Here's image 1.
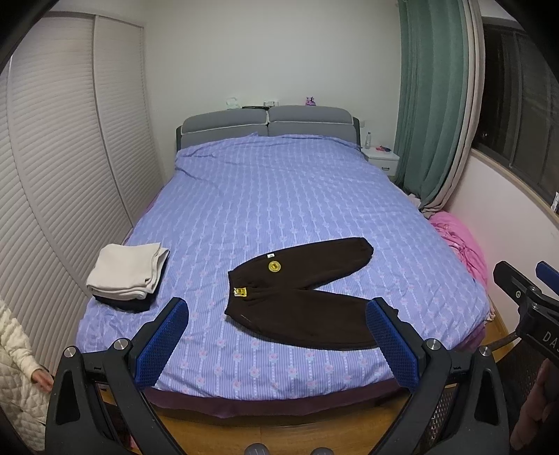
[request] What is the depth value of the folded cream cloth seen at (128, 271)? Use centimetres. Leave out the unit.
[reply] 63.8
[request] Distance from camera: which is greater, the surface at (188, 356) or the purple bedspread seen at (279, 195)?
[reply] purple bedspread seen at (279, 195)
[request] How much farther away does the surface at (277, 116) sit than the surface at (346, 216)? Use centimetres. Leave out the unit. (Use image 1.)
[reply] 85.4
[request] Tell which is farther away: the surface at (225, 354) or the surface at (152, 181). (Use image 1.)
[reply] surface at (152, 181)
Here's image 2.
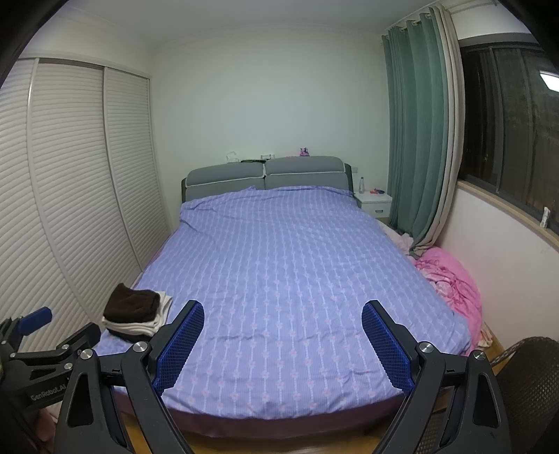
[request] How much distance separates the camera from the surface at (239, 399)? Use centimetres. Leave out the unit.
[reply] 47.9
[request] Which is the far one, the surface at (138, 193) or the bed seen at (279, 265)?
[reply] surface at (138, 193)
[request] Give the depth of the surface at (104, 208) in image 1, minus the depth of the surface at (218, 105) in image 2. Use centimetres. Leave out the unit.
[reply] -73.0
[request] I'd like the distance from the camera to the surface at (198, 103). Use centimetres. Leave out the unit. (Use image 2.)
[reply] 199.5
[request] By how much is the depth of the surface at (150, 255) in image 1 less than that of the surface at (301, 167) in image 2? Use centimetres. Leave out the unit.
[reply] 149.5
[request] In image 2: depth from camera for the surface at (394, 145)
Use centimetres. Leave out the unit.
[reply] 207.7
